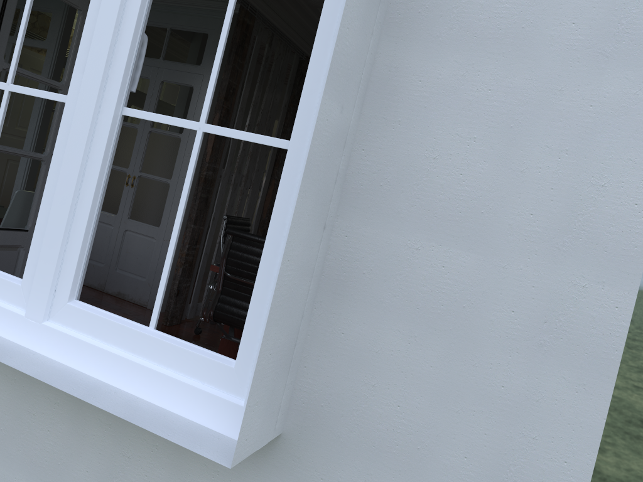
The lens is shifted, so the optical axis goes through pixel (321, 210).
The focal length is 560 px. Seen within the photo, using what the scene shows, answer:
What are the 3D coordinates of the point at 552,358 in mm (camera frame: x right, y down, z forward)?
(508, 326, 1223)

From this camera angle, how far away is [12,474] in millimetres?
1737

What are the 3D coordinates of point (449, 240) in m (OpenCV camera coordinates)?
(0.31, 0.07, 1.32)

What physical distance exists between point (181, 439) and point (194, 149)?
72 centimetres

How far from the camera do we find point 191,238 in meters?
4.65

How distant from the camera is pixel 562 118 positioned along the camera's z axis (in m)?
1.26

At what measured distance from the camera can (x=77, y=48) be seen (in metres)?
3.31

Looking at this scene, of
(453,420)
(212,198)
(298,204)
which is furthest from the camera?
(212,198)

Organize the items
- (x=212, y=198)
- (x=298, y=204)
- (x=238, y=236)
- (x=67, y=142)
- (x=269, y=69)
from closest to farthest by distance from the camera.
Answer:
(x=298, y=204) < (x=67, y=142) < (x=238, y=236) < (x=212, y=198) < (x=269, y=69)

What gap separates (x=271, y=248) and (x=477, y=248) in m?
0.49

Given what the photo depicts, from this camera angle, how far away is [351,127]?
1390mm

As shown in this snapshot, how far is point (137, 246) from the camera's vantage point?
516 centimetres

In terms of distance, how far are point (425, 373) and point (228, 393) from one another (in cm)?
48

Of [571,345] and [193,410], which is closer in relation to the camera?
[571,345]

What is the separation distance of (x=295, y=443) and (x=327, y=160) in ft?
2.38

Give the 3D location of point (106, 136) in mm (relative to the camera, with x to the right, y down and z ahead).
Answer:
(-604, -206, 1562)

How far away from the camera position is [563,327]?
1220mm

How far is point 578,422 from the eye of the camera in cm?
120

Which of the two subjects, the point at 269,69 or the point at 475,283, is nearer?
the point at 475,283

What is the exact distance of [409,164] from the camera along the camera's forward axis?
137 cm

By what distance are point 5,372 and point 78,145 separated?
80 cm

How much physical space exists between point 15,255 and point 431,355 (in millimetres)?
2825

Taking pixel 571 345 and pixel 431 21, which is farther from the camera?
pixel 431 21
